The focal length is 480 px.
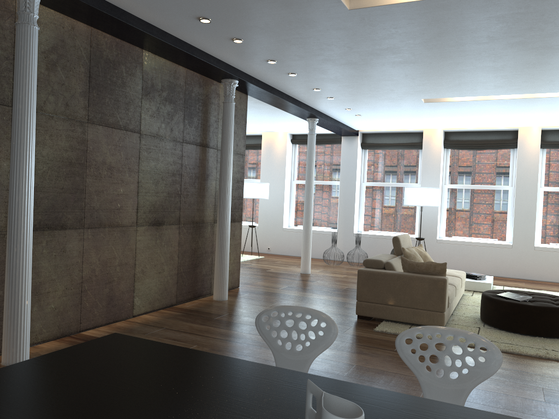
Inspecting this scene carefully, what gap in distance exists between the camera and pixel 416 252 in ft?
21.1

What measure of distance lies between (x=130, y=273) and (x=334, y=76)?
3.53 meters

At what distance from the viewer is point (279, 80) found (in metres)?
6.65

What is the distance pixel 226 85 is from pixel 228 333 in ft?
10.6

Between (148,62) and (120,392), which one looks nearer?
(120,392)

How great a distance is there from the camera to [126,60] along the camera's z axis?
499cm

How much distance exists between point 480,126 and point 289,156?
4.43 metres

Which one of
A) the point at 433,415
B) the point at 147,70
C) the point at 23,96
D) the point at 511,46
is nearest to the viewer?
the point at 433,415

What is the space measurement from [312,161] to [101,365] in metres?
7.50

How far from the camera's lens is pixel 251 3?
4.06m

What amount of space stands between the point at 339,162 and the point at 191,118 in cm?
614

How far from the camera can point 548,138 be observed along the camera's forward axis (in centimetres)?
966

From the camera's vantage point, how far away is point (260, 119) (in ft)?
32.7

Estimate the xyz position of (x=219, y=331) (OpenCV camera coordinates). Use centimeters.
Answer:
(-61, 123, 490)

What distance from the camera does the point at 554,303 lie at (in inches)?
211

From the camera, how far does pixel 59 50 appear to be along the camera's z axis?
4258 mm

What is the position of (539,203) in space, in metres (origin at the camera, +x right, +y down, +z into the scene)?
(5.24, -0.12, 9.77)

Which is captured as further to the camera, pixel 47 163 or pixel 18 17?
pixel 47 163

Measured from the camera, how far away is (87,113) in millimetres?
4574

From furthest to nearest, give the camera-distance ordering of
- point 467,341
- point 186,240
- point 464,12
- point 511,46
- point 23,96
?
point 186,240, point 511,46, point 464,12, point 23,96, point 467,341

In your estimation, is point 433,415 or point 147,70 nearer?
point 433,415

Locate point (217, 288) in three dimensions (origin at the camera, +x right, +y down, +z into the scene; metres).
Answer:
(-0.81, 1.04, 6.36)

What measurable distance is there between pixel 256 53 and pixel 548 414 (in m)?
4.35
